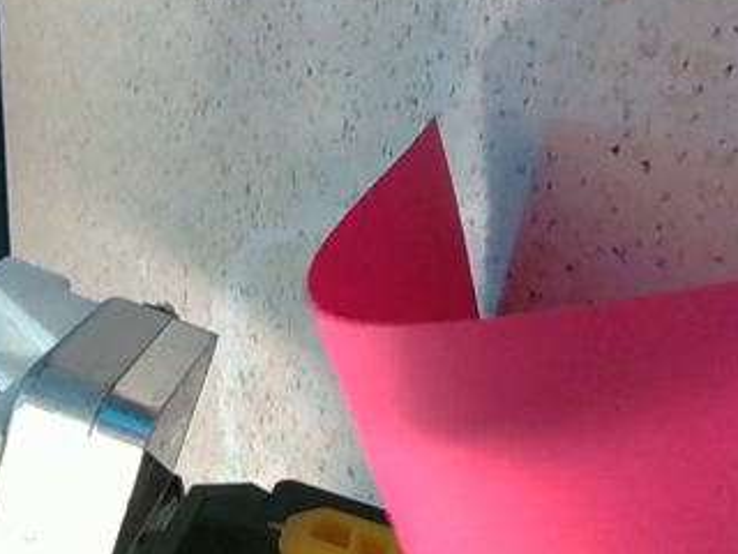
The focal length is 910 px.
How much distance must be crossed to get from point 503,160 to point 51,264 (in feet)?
1.579

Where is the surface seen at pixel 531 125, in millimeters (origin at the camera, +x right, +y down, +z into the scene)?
(36, -33, 196)

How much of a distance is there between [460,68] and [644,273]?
7.4cm

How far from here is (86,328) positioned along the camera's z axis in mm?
172

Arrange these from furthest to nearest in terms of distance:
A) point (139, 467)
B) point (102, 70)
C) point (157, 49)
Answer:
1. point (102, 70)
2. point (157, 49)
3. point (139, 467)

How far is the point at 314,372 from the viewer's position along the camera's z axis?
0.977 ft

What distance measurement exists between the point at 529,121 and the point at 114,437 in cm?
10.7

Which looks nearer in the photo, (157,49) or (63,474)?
(63,474)

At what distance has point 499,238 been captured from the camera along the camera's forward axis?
209 millimetres

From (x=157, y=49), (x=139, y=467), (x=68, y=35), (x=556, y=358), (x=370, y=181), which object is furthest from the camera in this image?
(x=68, y=35)

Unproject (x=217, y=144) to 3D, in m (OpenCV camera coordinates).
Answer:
(-0.057, -0.051, 0.351)

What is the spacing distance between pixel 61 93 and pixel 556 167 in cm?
44.0

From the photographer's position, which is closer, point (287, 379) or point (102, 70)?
point (287, 379)

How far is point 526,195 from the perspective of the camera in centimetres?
19.9

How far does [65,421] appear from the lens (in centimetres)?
15.7

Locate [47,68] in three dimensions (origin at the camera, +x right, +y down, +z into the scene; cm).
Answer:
(-20.0, -13.1, 58.3)

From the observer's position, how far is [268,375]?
330 millimetres

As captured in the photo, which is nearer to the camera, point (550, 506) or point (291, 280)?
point (550, 506)

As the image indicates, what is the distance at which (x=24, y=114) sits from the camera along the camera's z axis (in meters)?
0.657

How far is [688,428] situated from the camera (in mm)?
103

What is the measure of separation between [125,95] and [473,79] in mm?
276

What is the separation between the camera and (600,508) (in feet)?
0.369

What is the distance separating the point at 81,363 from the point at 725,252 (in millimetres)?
114
